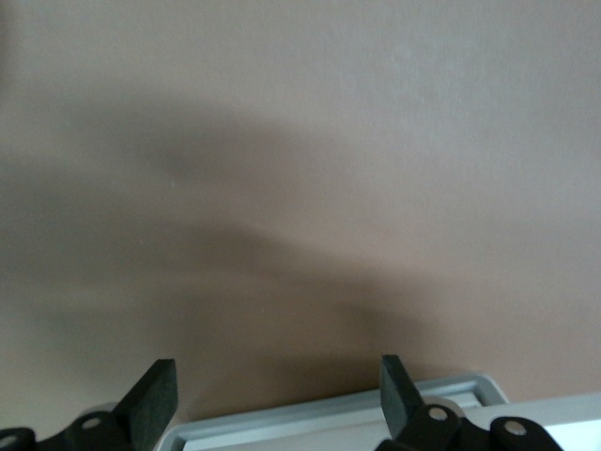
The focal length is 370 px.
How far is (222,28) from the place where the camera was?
219 mm

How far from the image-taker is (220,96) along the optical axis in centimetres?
23.3

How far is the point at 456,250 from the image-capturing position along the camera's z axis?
26.6cm

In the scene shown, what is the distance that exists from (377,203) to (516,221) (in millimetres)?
102

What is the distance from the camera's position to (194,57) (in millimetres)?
225

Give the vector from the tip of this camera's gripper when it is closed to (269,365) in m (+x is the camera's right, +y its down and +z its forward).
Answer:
(-0.018, 0.052, 0.142)

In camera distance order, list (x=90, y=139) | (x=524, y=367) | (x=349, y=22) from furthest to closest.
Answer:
(x=524, y=367)
(x=90, y=139)
(x=349, y=22)

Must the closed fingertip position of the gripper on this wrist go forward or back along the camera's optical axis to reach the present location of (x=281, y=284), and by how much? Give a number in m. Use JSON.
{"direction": "forward", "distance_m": 0.114}

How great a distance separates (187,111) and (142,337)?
0.613 feet

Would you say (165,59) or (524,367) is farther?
(524,367)

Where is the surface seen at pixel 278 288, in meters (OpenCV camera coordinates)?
(-0.019, 0.046, 0.280)

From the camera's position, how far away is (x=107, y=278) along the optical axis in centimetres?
28.0

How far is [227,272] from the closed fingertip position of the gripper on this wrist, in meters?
0.12

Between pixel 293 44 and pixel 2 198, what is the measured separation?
0.760 feet

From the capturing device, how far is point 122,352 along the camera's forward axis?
0.999 feet

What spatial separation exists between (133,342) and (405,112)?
0.28 metres

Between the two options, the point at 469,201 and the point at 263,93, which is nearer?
the point at 263,93

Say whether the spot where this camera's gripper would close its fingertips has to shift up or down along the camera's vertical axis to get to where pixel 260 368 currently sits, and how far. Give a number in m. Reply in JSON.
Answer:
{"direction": "down", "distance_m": 0.056}

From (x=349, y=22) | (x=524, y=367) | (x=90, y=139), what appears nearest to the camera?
(x=349, y=22)

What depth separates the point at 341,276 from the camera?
0.28 meters

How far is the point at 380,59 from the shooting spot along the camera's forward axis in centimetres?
22.4

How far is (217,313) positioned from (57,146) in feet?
0.54

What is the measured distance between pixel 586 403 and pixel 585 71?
0.19 metres

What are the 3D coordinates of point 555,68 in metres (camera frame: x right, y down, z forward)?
(0.156, -0.100, 0.224)

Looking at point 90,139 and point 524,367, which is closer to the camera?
point 90,139

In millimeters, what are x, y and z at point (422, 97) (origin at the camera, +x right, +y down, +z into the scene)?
(76, -84, 231)

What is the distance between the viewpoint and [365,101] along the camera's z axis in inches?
9.14
